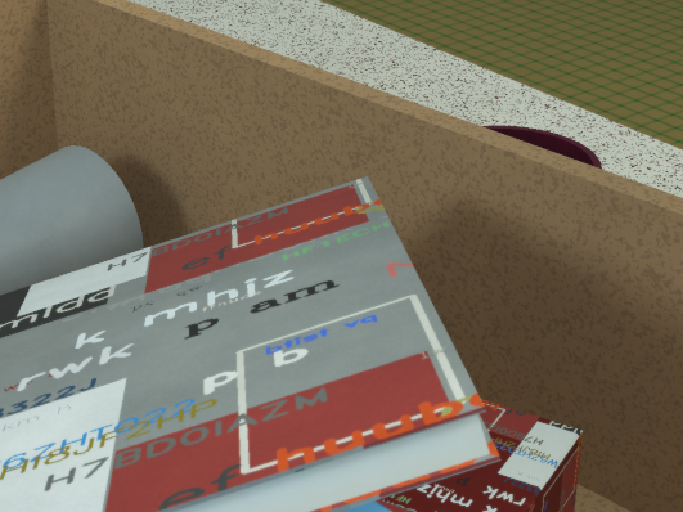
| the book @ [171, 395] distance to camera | 32.8cm |
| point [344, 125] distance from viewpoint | 55.2cm |
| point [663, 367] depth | 48.6cm |
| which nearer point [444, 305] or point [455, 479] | Point [455, 479] |
